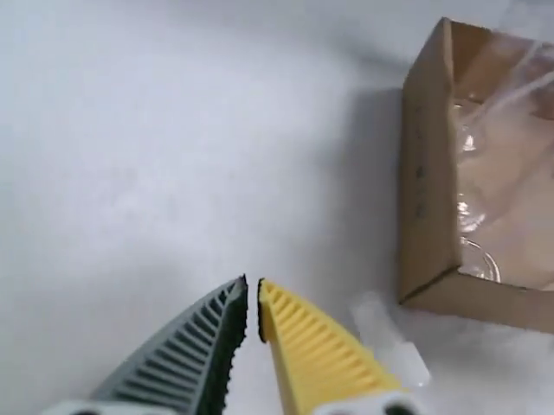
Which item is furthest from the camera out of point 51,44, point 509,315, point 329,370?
point 51,44

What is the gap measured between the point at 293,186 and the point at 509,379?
139 mm

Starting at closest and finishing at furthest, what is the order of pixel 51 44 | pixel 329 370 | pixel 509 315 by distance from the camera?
pixel 329 370, pixel 509 315, pixel 51 44

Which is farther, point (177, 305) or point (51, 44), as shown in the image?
point (51, 44)

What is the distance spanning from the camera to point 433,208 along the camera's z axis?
7.10 inches

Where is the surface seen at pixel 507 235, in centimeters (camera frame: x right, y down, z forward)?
(12.7, 1.5, 21.8)

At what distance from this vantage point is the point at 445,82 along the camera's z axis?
198 mm

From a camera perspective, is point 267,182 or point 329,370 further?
point 267,182

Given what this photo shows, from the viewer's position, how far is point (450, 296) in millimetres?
174

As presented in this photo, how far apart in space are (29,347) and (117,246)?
5.5 cm

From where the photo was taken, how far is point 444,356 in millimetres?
183

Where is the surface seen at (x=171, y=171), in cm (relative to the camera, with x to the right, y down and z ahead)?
(-5.9, -2.0, 21.5)

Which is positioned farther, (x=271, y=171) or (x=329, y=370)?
(x=271, y=171)

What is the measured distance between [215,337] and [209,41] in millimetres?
224

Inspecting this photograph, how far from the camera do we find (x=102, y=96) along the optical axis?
24.2 cm

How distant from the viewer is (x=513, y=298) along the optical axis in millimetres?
163

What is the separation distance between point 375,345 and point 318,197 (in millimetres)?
80

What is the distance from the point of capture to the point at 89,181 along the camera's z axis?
0.21 metres

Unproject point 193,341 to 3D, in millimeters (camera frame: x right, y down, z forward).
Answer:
(-21, 33, 96)

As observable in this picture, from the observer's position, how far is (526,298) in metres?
0.16

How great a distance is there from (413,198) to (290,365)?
0.451ft

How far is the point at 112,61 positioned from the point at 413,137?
0.20 meters

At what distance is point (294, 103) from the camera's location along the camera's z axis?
24.8cm
